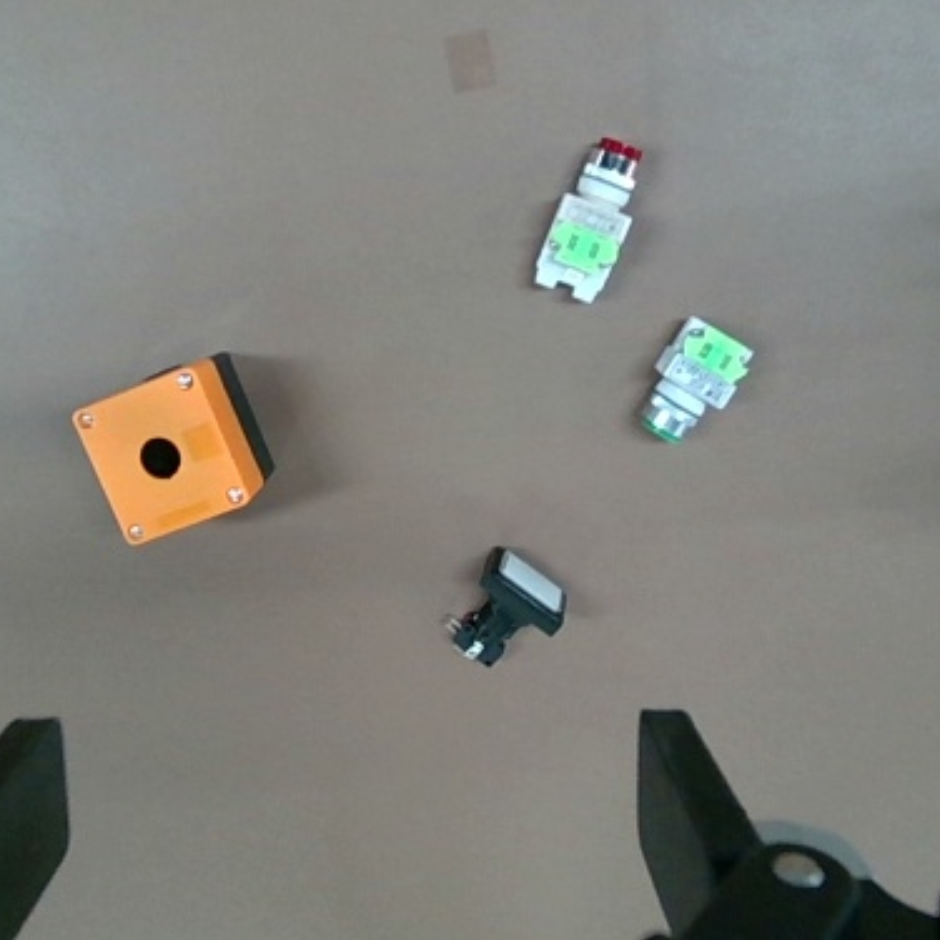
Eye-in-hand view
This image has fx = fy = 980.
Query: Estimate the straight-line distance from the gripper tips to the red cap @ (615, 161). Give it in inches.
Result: 15.4
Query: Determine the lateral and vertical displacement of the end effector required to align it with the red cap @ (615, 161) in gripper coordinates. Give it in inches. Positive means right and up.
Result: (4.4, 5.5)
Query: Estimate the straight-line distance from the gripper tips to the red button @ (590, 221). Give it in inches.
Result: 14.8
